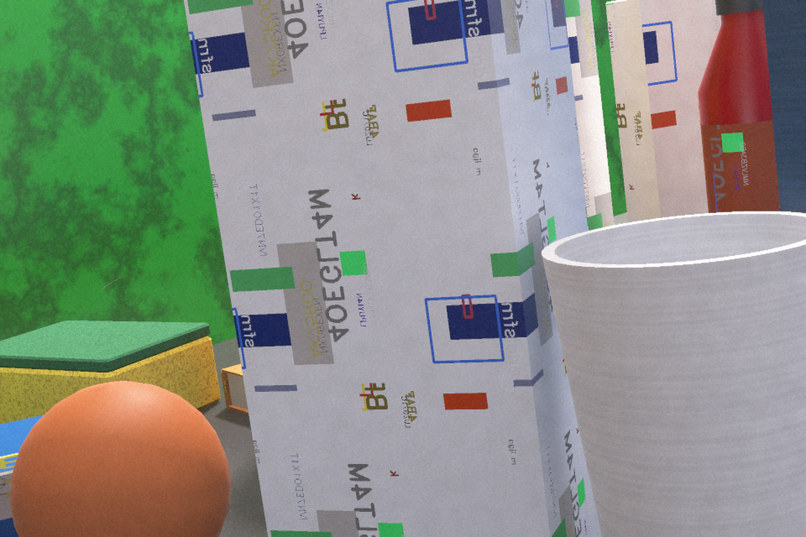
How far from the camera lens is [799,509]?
0.275m

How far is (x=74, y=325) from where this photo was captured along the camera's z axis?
65.3cm

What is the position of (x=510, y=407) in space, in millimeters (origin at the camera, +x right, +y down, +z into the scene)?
(26, 34, 307)

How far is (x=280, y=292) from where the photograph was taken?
0.325 m

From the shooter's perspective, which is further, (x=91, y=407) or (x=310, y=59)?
(x=91, y=407)

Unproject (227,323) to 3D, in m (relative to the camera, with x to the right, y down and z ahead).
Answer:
(-0.159, 0.050, 1.148)

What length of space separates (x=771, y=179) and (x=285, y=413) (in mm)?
374

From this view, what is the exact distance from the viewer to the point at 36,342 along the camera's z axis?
24.36 inches

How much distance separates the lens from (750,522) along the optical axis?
271 millimetres

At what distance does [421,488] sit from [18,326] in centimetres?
74.3

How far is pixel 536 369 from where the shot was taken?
0.307 m

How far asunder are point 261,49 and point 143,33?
799mm

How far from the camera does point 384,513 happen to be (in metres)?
0.326

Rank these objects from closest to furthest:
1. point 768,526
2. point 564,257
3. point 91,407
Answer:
1. point 768,526
2. point 564,257
3. point 91,407

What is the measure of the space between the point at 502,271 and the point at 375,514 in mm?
75

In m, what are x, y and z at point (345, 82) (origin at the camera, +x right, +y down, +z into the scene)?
(-0.014, -0.045, 0.306)

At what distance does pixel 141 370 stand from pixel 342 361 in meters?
0.273

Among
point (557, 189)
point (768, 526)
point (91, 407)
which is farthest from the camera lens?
point (91, 407)

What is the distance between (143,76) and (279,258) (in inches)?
31.26

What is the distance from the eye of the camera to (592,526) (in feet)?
1.136

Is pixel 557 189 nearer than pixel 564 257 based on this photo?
No

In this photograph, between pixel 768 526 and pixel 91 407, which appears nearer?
pixel 768 526

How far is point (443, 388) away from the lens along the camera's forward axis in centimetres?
31.3
